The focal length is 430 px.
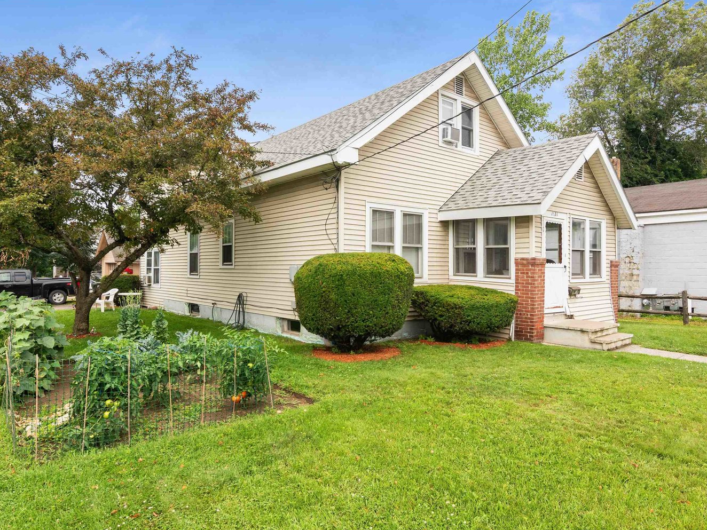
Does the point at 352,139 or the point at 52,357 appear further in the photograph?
the point at 352,139

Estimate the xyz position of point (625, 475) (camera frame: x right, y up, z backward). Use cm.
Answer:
(215, -167, -339)

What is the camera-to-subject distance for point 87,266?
1036cm

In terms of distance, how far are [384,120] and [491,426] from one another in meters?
6.56

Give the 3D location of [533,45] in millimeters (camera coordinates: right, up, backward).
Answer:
(10180, 12405, -25286)

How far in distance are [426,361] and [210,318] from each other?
326 inches

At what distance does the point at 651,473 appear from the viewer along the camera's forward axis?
3430 mm

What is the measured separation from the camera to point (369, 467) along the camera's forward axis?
11.5 feet

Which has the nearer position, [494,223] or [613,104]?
[494,223]

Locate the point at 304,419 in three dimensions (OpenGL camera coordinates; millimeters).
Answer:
(-535, -1670, -4610)

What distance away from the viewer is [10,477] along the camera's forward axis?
334 centimetres

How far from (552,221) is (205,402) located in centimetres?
847

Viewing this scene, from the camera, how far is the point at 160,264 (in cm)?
1678

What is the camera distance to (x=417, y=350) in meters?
8.35

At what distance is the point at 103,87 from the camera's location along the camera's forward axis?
9486 mm

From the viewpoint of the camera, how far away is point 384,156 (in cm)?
970

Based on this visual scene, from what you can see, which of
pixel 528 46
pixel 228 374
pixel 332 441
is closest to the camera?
pixel 332 441

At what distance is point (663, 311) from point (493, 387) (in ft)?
35.3

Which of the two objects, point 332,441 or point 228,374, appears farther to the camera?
point 228,374

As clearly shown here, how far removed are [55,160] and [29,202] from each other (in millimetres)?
1438

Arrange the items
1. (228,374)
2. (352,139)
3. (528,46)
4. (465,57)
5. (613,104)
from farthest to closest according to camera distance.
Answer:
1. (613,104)
2. (528,46)
3. (465,57)
4. (352,139)
5. (228,374)

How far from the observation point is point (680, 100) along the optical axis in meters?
29.4

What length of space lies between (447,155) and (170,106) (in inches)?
256
